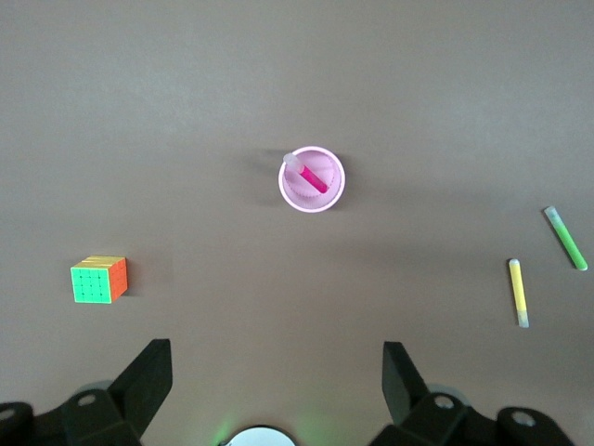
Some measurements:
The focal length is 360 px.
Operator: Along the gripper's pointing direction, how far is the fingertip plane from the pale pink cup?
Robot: approximately 14.2 inches
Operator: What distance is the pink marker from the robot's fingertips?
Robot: approximately 13.4 inches
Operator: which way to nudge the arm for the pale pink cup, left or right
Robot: right
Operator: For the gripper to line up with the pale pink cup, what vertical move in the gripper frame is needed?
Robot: up: 2.6 inches
